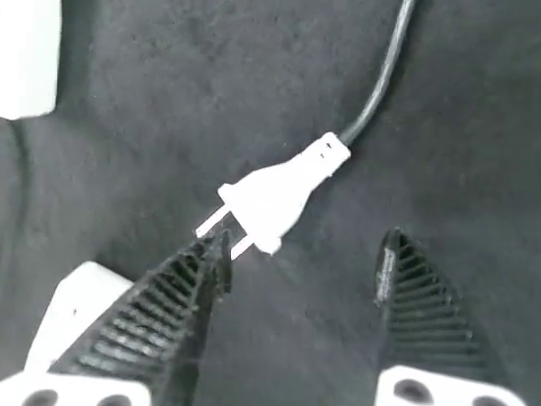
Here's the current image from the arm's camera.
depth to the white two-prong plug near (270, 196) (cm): 13.4
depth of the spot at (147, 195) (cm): 15.6
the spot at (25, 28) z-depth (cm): 13.6
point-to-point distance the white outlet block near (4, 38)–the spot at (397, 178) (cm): 12.6
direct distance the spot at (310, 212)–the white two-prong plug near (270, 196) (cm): 1.6
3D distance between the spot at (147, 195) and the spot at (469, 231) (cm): 10.4
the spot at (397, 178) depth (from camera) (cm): 13.2
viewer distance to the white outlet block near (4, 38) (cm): 13.4
